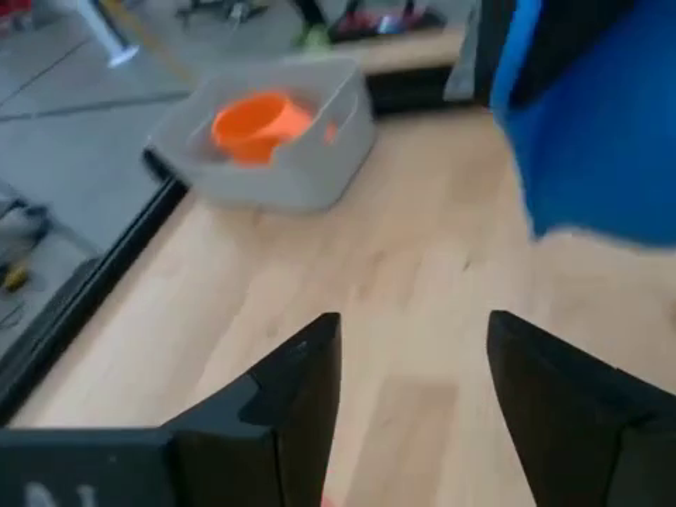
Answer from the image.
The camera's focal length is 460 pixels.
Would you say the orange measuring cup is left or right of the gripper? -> Left.
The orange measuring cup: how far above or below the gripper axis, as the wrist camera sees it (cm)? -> Up: 2.8 centimetres.
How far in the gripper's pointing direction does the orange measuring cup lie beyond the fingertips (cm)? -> Approx. 39.0 centimetres.
